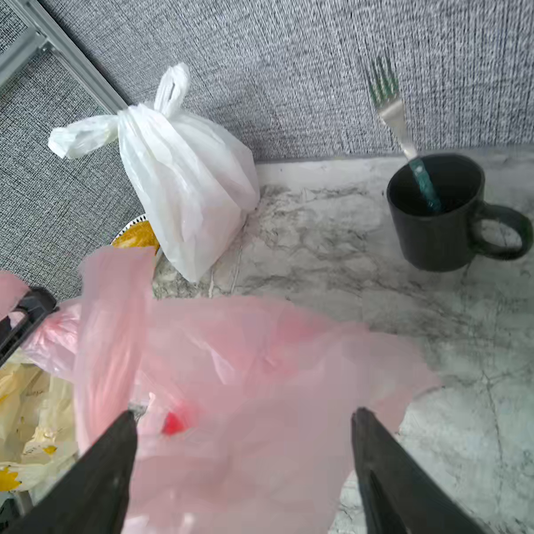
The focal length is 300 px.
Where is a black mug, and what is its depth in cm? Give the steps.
Pixel: (441, 240)
Opposite edges: (449, 153), (468, 263)
Apparent size = sqrt((468 - 449)^2 + (263 - 153)^2) = 112 px
Real size ≈ 11.5 cm
Distance from the camera = focal length * real size / apparent size = 300 * 11.5 / 112 = 30.8 cm
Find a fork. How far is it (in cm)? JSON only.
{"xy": [385, 93], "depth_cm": 30.8}
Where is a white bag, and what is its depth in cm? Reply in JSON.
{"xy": [189, 165], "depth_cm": 47.4}
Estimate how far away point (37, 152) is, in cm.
70.2
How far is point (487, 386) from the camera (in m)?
0.28
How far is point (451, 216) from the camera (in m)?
0.28
